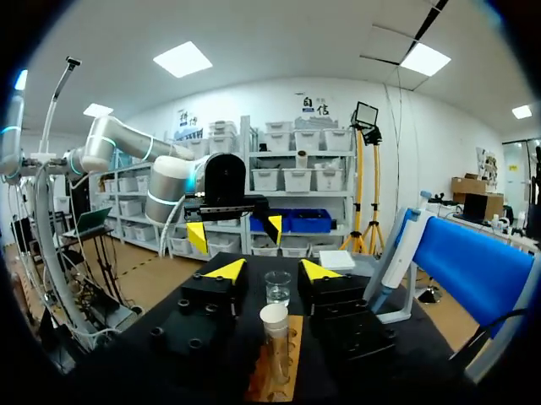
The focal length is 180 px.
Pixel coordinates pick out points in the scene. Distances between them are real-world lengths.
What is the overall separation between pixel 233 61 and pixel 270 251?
7.923 ft

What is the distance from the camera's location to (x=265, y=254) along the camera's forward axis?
6.422ft

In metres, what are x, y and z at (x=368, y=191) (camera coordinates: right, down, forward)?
(1.250, -0.072, 2.145)

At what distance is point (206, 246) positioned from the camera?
0.578 ft

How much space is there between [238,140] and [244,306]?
2.115m

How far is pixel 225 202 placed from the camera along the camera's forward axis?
0.904 ft

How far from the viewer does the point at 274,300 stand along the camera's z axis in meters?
0.389

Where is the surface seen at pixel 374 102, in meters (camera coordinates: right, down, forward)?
(1.463, -1.392, 2.046)

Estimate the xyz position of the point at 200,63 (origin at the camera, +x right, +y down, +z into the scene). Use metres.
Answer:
(-0.923, -1.683, 1.633)

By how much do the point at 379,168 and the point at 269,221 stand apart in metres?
2.405

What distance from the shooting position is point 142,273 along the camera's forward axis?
1.593 m

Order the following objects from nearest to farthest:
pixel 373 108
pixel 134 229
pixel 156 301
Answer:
1. pixel 156 301
2. pixel 373 108
3. pixel 134 229

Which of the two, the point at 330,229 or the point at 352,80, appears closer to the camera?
the point at 330,229

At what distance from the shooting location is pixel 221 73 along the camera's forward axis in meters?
2.019

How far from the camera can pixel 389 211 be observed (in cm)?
212.3

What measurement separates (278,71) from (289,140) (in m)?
1.171

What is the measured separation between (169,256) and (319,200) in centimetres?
229.7

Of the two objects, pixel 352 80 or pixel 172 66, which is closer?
pixel 172 66

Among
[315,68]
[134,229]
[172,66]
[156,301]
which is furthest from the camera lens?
[134,229]

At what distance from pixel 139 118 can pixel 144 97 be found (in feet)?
2.473

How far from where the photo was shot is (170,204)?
36.7 centimetres

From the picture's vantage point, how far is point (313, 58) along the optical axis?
171.1 centimetres

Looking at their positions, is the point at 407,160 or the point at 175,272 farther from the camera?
the point at 407,160
